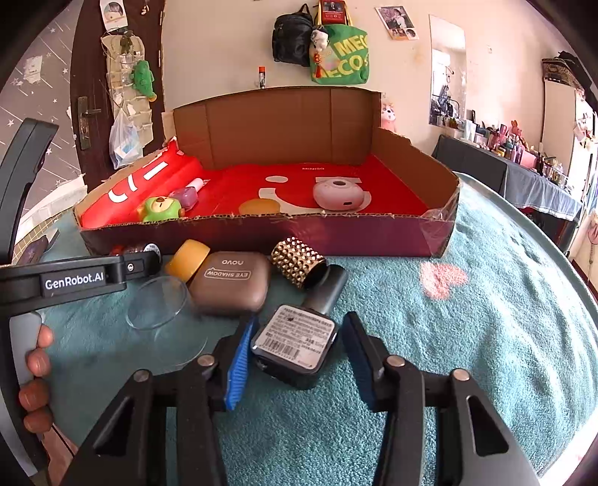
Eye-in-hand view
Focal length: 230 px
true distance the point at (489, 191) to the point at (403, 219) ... 14.3 inches
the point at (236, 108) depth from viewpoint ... 12.1 inches
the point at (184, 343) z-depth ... 4.4 inches
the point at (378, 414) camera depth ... 3.2 inches
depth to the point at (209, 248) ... 5.9 inches
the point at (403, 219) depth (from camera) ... 5.4 inches
